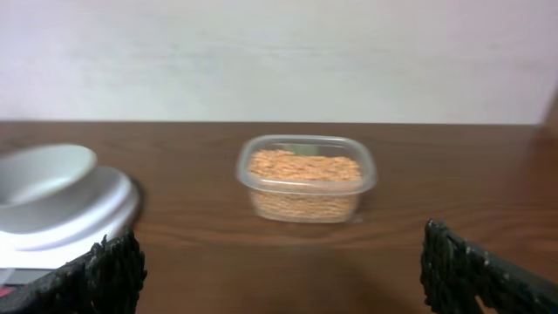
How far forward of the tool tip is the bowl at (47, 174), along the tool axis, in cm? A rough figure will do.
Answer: About 23 cm
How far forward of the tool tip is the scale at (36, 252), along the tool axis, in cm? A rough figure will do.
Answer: About 14 cm
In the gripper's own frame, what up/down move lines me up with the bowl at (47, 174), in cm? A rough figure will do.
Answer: Down: 9 cm
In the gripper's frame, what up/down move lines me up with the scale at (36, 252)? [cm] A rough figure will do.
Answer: Down: 14 cm
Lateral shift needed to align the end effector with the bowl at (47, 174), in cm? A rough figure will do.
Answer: Left: 29 cm
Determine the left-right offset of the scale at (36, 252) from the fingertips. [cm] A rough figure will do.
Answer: Left: 24 cm
